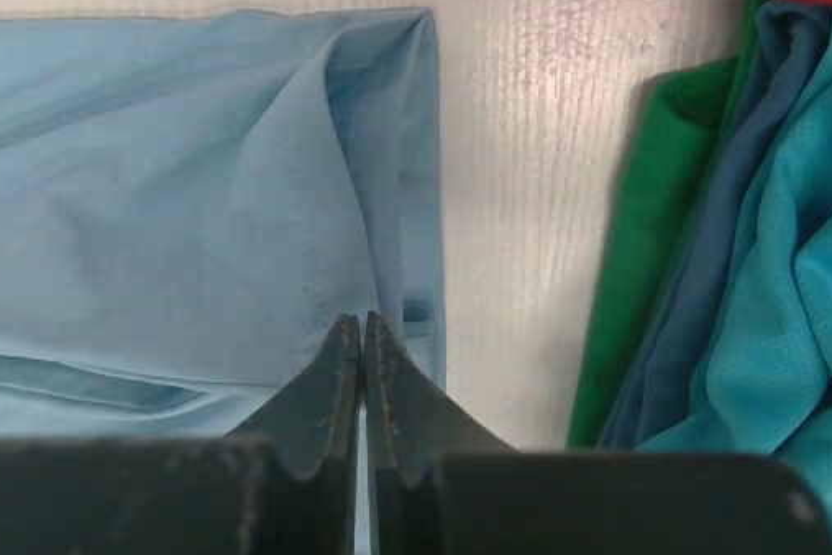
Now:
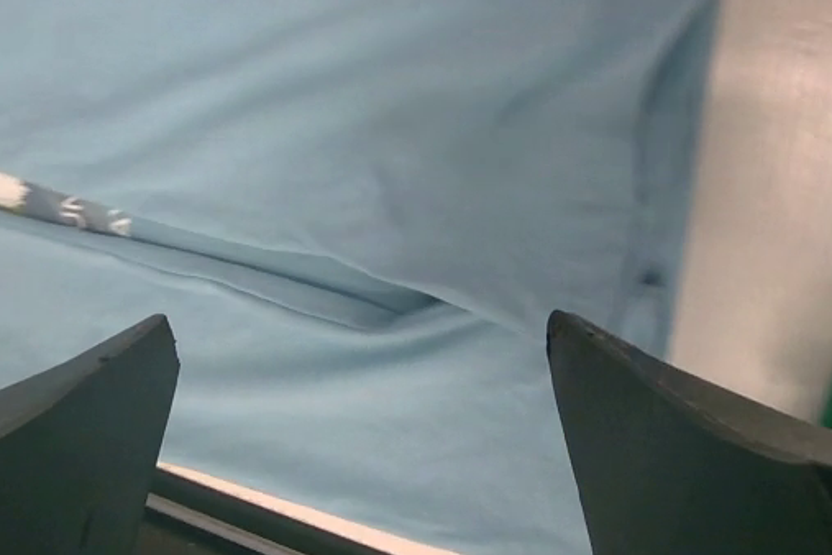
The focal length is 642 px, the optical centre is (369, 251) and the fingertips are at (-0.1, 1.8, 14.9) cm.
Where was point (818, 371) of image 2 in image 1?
[570, 360]
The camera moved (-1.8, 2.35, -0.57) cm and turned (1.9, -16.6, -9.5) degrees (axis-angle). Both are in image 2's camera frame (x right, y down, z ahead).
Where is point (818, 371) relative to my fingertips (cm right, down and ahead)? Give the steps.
In image 1: (570, 360)
Lens distortion: small
Corrected for the turn = (570, 360) rotated by (-1.9, 16.6, 9.5) degrees = (776, 453)
Disparity in y = 453 - 371 = 82 px
Pixels from centre = 453 - 251 = 202 px
Depth = (focal length × move down - pixels from centre × move ahead) / disparity = (642 × 2.35 - 202 × (-0.57)) / 82 = (1508.7 - (-115.14)) / 82 = 1623.84 / 82 = 19.8 cm
Right of the camera ≈ 14.0 cm
Down from the camera ≈ 3.7 cm
Offset = (right, down, depth) - fingertips = (14.0, 3.7, 19.8) - (-0.1, 1.8, 14.9) = (14.1, 1.9, 4.9) cm
Between the fingers? no
